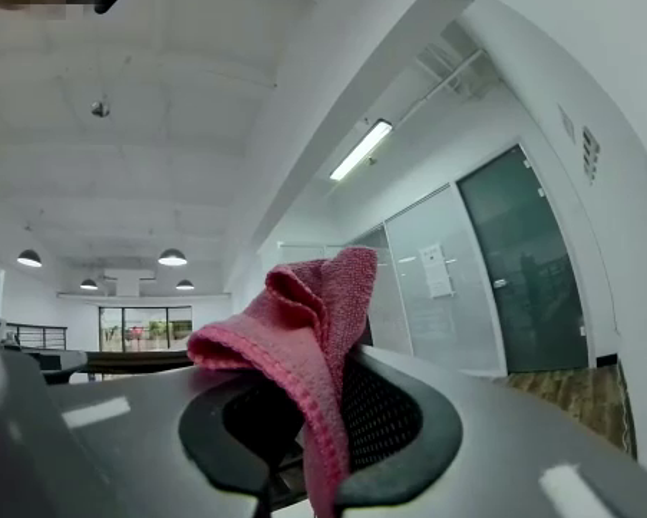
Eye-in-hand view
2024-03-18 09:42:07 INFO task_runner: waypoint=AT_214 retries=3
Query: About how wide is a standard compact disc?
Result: A standard compact disc is about 12 centimetres across.
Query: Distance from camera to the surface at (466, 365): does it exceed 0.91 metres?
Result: Yes.
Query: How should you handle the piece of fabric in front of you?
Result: I should keep a steady grip on it and move it slowly so it doesn't slip or snag on anything.
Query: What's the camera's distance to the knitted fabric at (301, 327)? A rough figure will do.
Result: 0.1 metres.
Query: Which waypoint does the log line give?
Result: The log line gives the waypoint as AT_214.
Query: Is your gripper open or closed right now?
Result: It looks closed, with a pinkish-red cloth caught between its dark fingers.
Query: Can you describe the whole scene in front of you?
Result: I see a bright indoor space with white walls, a high white ceiling, hanging dome lamps and a long bright light. On the right are glass panels and a dark greenish door above a wood-look floor, and there is a window in the distance on the left. Up close, a pinkish-red cloth stands up between dark gripper fingers.
